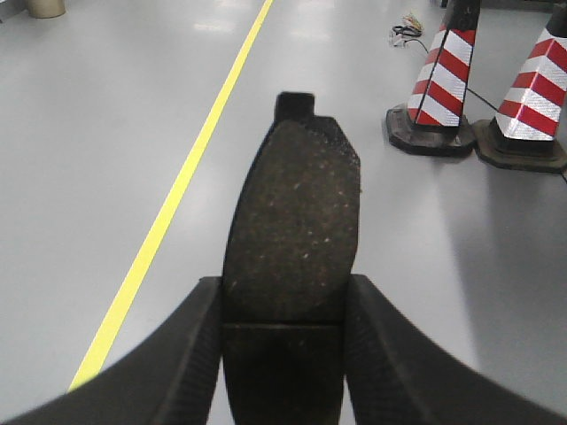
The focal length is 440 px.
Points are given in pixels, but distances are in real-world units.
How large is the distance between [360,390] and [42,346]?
4.344ft

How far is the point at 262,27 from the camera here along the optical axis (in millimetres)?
3124

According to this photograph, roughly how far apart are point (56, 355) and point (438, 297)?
3.631 feet

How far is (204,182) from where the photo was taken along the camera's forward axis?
5.740ft

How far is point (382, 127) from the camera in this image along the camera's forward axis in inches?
84.08

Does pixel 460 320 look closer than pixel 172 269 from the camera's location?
Yes

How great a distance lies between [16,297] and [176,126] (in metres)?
1.032

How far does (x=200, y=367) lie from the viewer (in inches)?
3.76

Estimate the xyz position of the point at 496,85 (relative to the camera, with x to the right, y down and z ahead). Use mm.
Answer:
(1222, -654, 2528)

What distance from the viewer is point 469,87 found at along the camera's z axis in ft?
8.145

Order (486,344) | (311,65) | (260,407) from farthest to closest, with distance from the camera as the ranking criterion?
1. (311,65)
2. (486,344)
3. (260,407)

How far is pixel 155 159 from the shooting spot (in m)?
1.858

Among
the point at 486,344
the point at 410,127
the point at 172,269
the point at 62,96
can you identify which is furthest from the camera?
the point at 62,96

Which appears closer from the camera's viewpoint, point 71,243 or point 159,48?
point 71,243

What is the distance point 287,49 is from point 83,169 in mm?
1579

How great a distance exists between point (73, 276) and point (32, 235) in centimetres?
26.8

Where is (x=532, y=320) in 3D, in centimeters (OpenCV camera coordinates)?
(74.0, 36.3, 131.5)

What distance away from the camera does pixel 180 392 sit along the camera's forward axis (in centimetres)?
7.8

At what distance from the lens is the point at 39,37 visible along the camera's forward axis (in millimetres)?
2832

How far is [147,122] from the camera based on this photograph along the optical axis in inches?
82.02

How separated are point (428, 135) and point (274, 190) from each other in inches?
77.75

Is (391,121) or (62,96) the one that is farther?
(62,96)

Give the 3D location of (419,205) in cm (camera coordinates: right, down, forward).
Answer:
(52.7, 2.6, 169.8)
